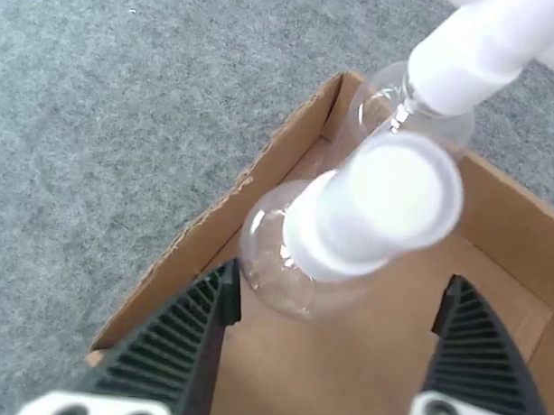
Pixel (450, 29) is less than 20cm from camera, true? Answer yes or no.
Yes
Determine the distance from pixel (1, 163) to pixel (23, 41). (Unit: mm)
Roughly 94mm
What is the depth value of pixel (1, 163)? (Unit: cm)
Roughly 24.3cm
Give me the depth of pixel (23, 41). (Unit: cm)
Roughly 27.8cm
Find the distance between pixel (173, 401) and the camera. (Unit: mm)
Roughly 82mm
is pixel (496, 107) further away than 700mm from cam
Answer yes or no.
No
